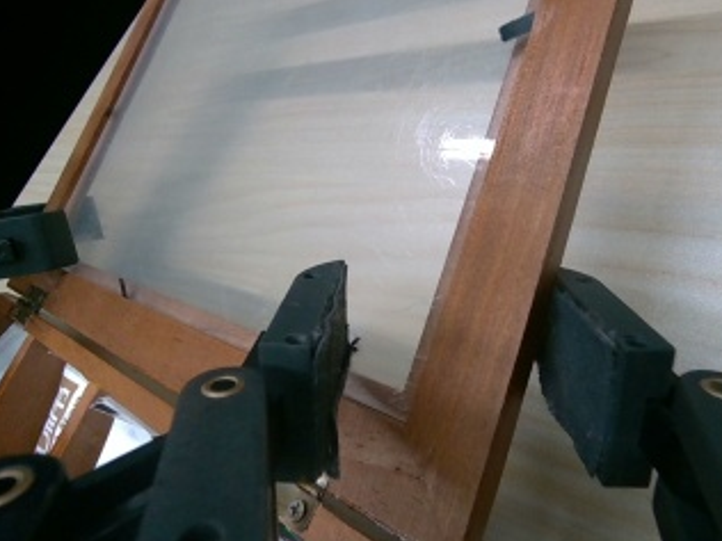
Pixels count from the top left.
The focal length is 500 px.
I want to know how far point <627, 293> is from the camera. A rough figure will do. Roughly 13 cm.
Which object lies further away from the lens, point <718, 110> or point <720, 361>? Point <718, 110>.
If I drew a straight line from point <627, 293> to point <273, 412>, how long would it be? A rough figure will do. Roughly 10 cm.
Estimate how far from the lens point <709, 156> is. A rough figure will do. Roughly 13 cm.
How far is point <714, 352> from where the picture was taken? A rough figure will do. Roughly 11 cm.
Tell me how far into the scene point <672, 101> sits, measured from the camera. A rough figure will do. Roughly 14 cm.
